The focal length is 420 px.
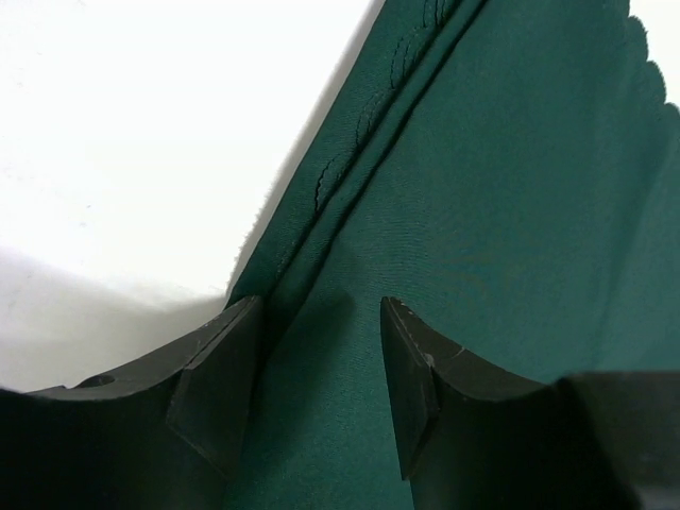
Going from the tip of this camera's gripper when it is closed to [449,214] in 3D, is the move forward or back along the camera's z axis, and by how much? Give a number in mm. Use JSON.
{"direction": "forward", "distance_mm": 38}

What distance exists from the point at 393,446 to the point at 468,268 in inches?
3.43

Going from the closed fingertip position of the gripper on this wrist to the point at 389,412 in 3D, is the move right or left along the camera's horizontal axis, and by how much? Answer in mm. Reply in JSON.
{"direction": "right", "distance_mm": 26}

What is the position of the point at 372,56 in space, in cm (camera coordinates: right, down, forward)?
(1.2, -8.3, 16.9)

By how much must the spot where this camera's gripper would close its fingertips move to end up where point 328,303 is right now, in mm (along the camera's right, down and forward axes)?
(0, 0, 12)

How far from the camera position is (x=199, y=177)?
0.146m

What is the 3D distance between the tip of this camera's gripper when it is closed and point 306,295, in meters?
0.014

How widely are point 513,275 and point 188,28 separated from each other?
0.586 feet

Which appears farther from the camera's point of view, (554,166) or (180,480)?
(554,166)

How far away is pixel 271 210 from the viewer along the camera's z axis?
160 mm

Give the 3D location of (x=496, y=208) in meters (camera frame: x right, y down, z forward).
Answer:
(0.075, -0.025, 0.201)

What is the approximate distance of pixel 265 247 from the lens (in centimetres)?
15.4

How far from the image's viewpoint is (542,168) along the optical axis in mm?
214

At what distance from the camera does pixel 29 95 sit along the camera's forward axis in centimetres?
12.0

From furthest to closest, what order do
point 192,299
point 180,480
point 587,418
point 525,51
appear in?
1. point 525,51
2. point 192,299
3. point 180,480
4. point 587,418

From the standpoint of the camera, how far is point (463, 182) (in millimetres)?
190

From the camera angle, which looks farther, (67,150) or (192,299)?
(192,299)

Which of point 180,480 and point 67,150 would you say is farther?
point 67,150

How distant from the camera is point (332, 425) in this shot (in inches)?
6.43

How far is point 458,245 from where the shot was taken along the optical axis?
19.1 centimetres

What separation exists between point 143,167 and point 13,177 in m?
0.035

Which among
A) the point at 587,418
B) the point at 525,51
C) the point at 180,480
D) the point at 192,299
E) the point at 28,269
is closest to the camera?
the point at 587,418

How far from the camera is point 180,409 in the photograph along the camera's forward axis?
0.075 meters

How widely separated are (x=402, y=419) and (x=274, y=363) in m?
0.062

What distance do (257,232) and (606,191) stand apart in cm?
20.2

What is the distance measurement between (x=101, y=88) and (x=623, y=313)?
0.291m

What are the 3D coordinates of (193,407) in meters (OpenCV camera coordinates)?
(-0.030, 0.029, 0.082)
